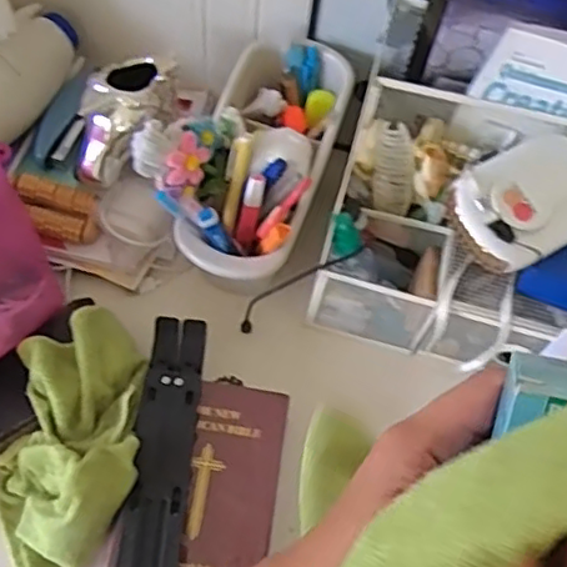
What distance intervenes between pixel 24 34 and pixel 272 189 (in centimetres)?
27.2

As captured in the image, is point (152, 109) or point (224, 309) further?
point (224, 309)

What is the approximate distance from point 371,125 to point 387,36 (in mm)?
84

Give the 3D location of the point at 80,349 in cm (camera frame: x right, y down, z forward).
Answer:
(-16.4, 5.3, 55.2)

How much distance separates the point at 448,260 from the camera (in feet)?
1.984

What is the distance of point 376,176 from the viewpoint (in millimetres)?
619

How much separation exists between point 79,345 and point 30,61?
0.283 metres

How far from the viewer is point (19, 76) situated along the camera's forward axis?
2.123ft

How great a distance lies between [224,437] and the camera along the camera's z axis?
56.0 cm

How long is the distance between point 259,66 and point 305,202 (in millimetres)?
129

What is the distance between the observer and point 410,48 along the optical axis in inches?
24.79

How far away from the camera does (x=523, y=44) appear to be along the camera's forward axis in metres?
0.533

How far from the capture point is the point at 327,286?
0.612 meters

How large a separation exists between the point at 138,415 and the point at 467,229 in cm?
28.6

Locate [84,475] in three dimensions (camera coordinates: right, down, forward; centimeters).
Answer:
(-14.5, 13.9, 49.3)

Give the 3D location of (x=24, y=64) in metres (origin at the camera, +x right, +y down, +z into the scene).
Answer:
(-0.241, -0.201, 0.648)

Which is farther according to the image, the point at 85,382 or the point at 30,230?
the point at 30,230

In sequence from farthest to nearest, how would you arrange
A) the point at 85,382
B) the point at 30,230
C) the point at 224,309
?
1. the point at 224,309
2. the point at 30,230
3. the point at 85,382

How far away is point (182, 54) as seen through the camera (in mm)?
715

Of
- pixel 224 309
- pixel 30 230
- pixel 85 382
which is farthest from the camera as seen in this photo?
pixel 224 309

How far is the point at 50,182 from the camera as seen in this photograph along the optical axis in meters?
0.645

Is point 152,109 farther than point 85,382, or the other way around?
point 152,109

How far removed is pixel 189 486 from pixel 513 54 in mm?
394
